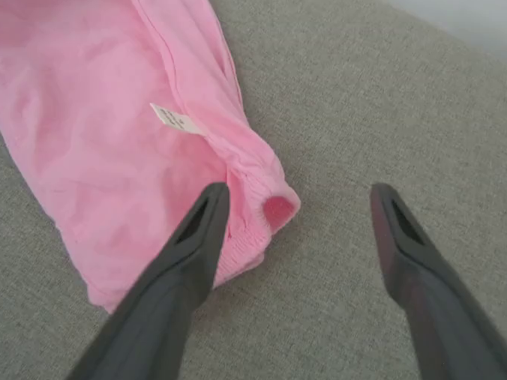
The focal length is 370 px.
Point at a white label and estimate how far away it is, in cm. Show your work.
Position in the image: (178, 120)
Edge pixels: (156, 113), (200, 129)
Apparent span = sqrt((200 - 156)^2 + (129 - 113)^2) = 47 px
True span ≈ 3.1 cm
Distance = focal length * true span / apparent span = 370 * 3.1 / 47 = 24.4 cm
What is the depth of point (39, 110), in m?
0.224
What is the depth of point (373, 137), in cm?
27.1
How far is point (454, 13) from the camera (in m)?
0.416
